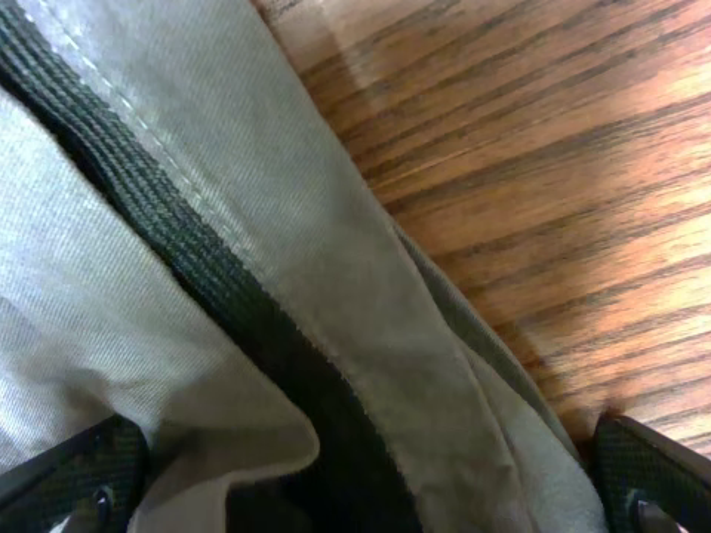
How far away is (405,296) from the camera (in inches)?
3.11

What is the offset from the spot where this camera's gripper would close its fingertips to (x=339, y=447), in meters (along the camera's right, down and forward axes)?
(-0.005, -0.001, -0.005)

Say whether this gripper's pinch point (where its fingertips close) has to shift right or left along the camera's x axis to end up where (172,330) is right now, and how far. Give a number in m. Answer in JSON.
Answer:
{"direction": "left", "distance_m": 0.034}

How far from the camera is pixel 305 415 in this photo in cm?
8.8

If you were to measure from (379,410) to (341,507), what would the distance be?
0.078 feet

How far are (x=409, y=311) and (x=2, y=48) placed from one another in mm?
72

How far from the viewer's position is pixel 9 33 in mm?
69

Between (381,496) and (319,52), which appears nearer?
(319,52)

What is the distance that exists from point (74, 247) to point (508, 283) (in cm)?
7.2

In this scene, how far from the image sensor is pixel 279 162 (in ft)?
0.238

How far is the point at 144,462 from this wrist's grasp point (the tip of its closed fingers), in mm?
44

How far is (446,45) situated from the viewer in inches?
2.70

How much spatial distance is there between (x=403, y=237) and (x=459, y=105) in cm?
2.2

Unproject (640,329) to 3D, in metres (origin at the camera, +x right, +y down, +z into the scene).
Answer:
(0.052, 0.011, 0.085)

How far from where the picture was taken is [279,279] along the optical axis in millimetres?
78

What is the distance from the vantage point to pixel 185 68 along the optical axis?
6.9 centimetres

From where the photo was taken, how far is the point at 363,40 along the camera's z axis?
6.9cm

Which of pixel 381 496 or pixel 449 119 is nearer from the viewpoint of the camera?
pixel 449 119

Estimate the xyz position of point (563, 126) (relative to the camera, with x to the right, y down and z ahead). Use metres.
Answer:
(0.032, -0.021, 0.072)

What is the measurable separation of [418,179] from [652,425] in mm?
69

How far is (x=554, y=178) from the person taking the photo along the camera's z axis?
7.5cm

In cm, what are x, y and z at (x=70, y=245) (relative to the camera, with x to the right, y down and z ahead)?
(-4.5, -0.3, 7.7)
